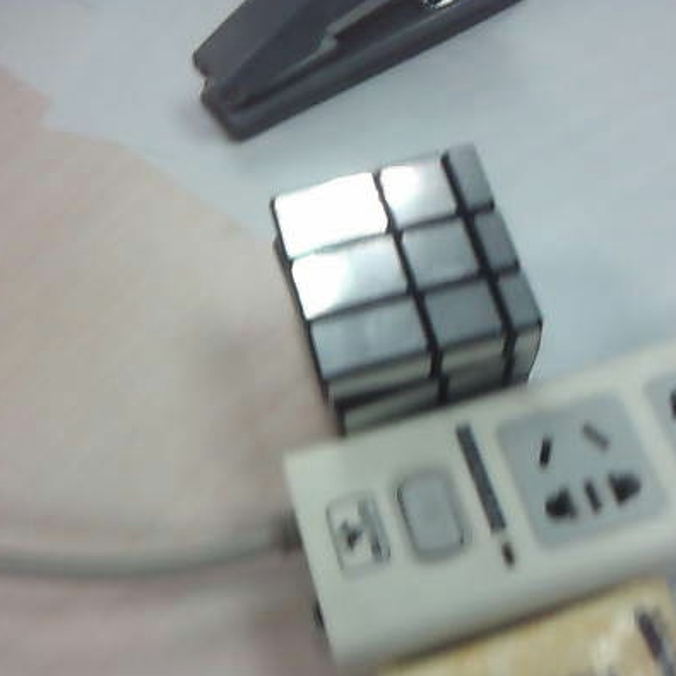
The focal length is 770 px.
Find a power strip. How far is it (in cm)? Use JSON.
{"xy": [454, 521], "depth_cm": 19.2}
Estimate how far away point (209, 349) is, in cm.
25.4
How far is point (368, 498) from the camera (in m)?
0.195
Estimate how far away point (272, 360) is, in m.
0.252
